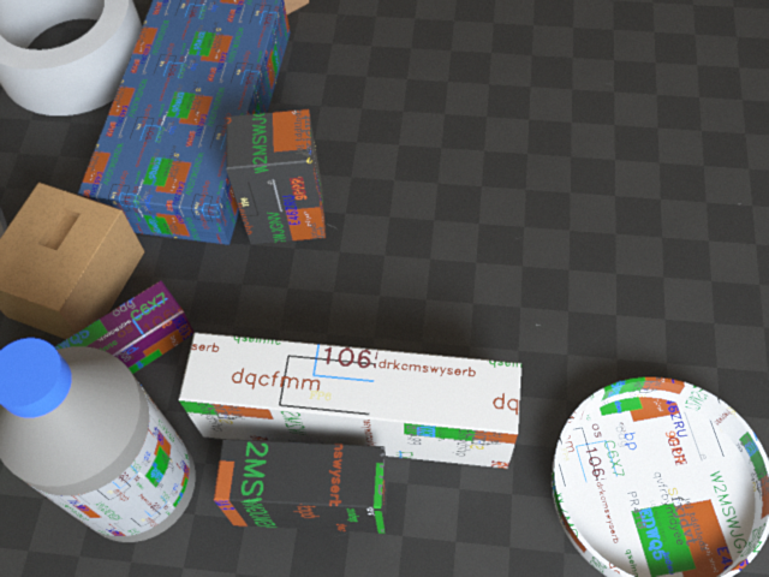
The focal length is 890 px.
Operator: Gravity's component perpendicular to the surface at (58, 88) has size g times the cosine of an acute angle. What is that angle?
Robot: 90°.
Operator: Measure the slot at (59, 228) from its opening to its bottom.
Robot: 0.7 centimeters.
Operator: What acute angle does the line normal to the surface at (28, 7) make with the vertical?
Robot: 90°.
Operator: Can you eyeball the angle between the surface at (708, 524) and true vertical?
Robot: 90°.
